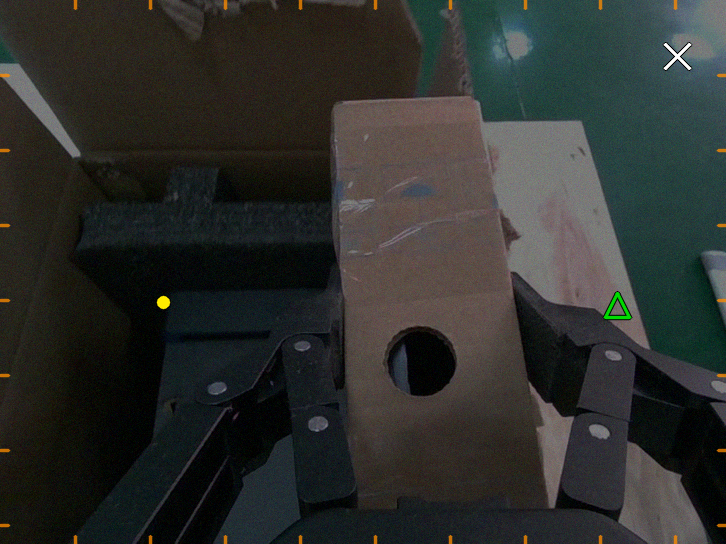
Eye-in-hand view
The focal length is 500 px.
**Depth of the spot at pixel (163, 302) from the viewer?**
I'd say 0.490 meters.

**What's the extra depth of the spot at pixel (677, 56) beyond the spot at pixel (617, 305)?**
Just about 0.496 meters.

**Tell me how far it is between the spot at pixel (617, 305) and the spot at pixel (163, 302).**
Roughly 0.963 meters.

